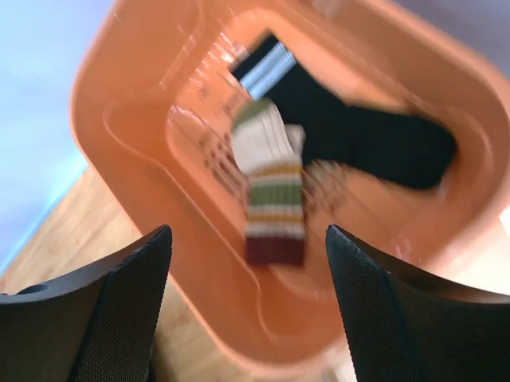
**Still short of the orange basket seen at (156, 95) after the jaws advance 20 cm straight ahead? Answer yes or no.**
Yes

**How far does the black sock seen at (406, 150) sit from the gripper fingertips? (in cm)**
23

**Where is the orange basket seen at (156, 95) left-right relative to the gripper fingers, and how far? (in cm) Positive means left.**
13

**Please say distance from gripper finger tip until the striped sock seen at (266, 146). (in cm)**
23

